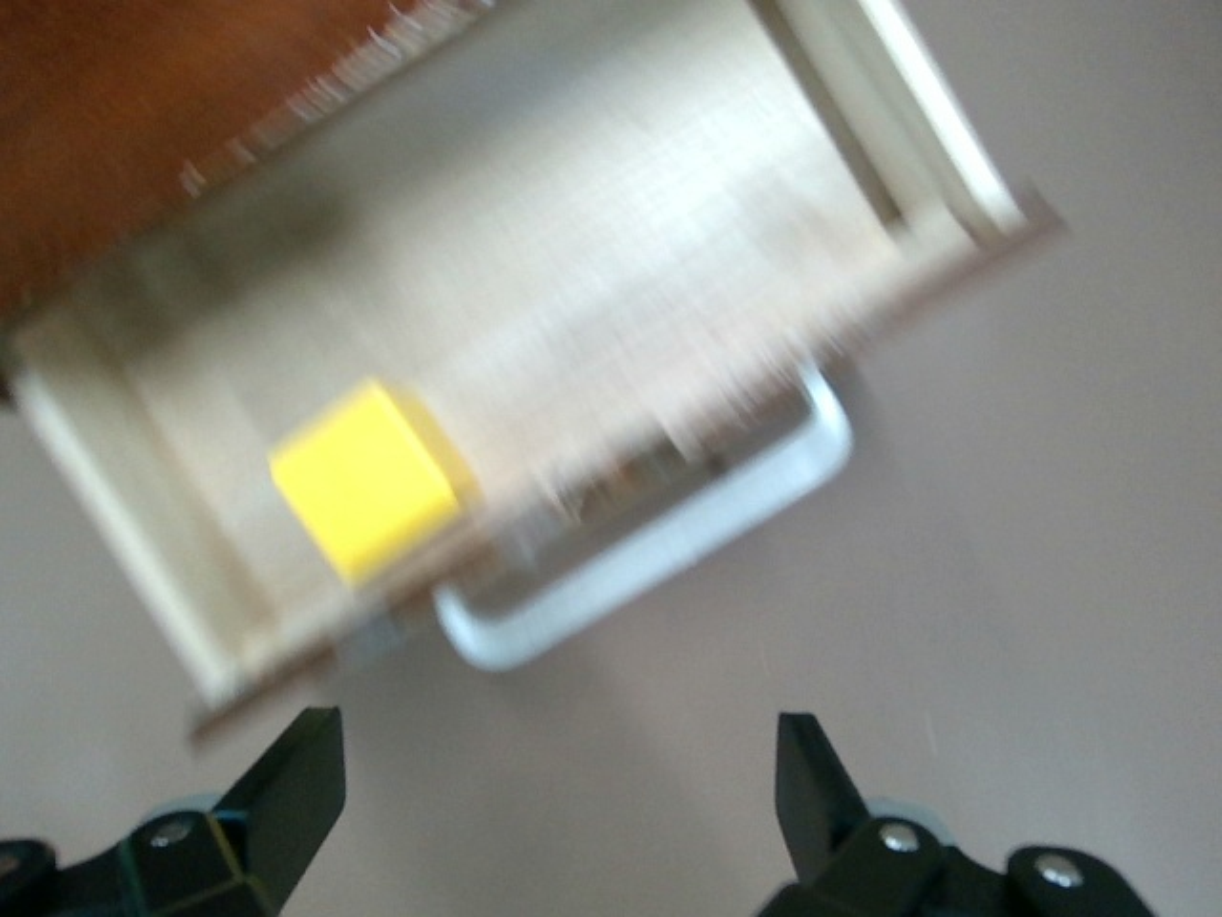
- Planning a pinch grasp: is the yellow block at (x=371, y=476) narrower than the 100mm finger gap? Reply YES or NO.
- YES
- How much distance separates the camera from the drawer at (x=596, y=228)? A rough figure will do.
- 304mm or so.
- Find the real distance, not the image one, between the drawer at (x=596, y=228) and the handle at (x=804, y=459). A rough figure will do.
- About 160mm apart.
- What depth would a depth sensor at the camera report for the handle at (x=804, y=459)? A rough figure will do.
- Approximately 379mm.
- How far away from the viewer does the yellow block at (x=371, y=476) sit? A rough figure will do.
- 262mm or so.
